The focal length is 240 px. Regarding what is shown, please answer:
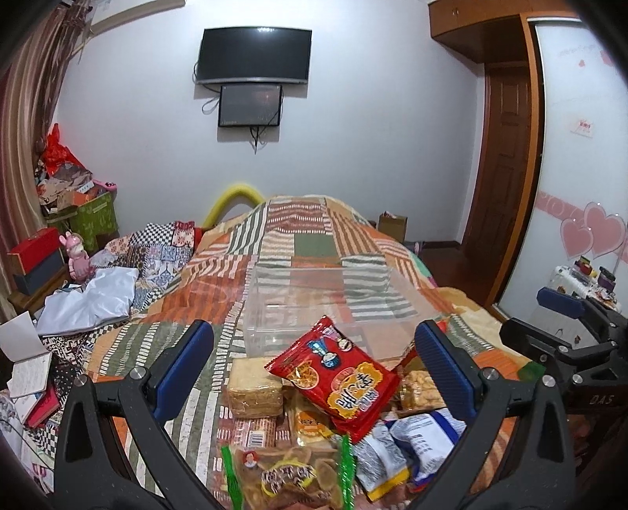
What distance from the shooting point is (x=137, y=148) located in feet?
4.01

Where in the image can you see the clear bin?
[334, 302]

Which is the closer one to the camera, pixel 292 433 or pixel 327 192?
pixel 292 433

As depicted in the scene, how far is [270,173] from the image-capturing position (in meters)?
1.57

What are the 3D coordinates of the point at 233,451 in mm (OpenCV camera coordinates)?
(-71, 172, 146)

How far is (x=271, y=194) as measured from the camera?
1.64 metres

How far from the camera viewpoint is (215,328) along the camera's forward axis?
13.34 inches

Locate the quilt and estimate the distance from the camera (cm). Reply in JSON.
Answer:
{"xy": [283, 243], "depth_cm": 62.7}

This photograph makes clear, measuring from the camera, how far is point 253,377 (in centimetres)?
21.5

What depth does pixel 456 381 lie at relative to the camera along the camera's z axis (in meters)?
0.07

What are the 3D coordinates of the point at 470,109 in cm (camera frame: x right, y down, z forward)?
(149.0, -138.1, 164.6)

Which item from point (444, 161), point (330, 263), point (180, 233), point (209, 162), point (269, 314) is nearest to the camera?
point (269, 314)

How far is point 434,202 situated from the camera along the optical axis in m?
2.00

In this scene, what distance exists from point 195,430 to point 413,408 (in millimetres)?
228

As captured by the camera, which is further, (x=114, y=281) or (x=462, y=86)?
(x=462, y=86)

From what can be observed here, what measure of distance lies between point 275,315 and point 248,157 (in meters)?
1.37

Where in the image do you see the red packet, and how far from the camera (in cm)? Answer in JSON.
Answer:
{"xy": [338, 377], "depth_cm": 20.8}

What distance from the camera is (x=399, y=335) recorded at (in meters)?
0.31

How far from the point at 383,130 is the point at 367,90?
0.34 m

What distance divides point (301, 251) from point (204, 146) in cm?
125.3
